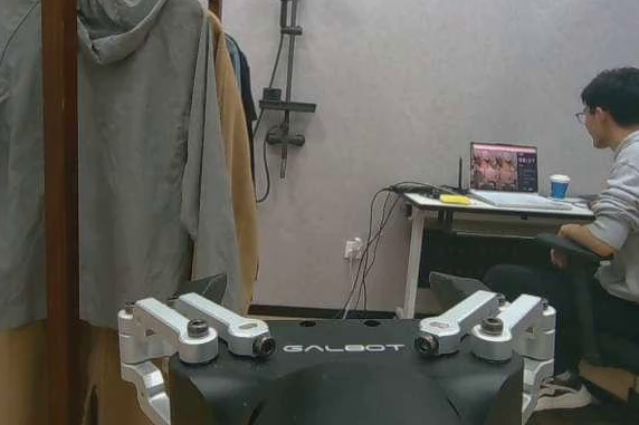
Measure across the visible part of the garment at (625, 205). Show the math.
Actual size: about 47.4 cm
Edge pixels: (625, 139), (625, 298)
Size in pixels = 298 - 139 = 159 px
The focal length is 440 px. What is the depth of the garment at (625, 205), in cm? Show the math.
Distance from the camera = focal length * actual size / size in pixels = 440 * 47.4 / 159 = 131.2 cm
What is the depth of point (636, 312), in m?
1.298
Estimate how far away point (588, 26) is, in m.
2.197
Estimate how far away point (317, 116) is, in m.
2.214
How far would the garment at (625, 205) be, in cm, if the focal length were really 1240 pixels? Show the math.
Distance from the camera = focal length * actual size / size in pixels = 1240 * 47.4 / 159 = 369.7 cm
